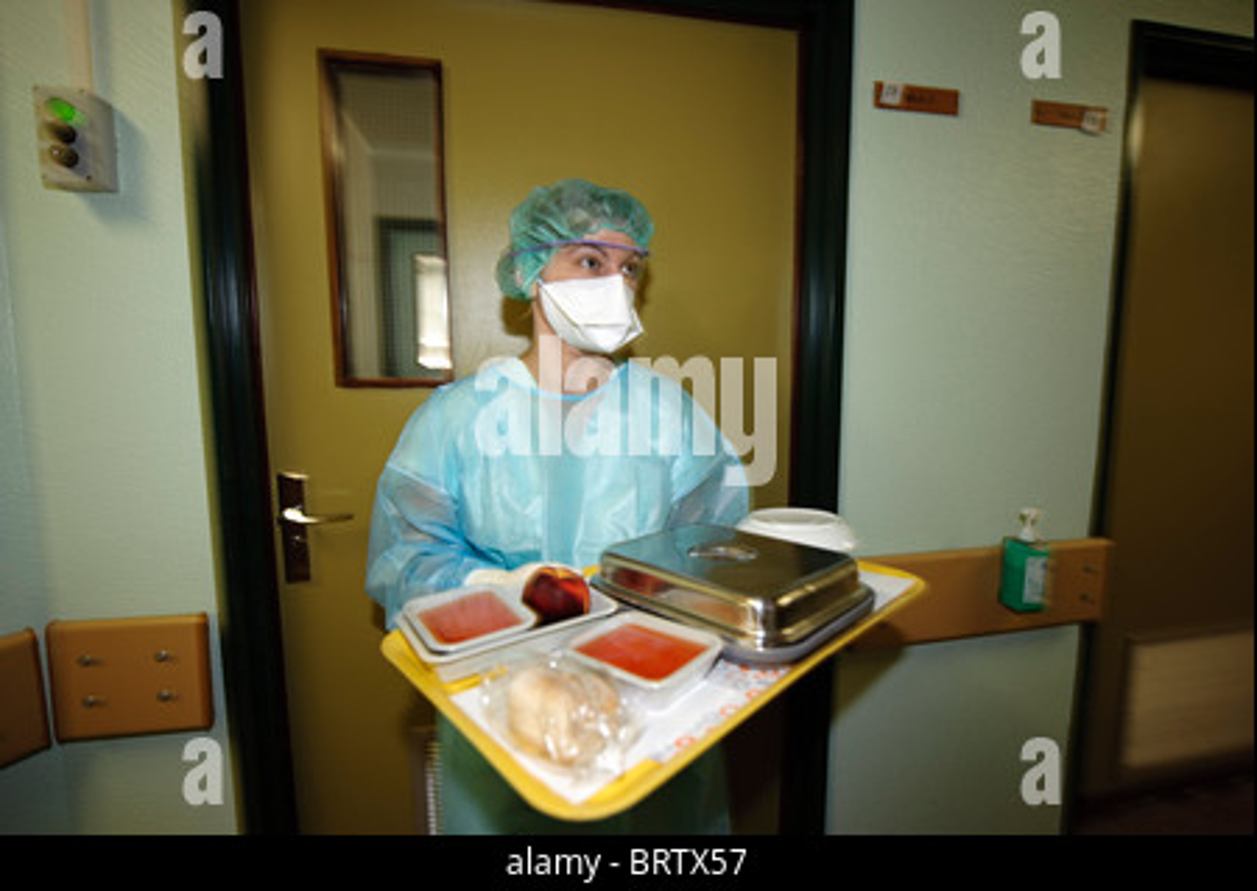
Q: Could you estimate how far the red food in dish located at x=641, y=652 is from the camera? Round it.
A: 68 cm
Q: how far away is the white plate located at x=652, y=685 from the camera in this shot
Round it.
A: 61 cm
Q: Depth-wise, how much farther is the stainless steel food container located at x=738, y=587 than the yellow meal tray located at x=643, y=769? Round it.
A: 17 cm
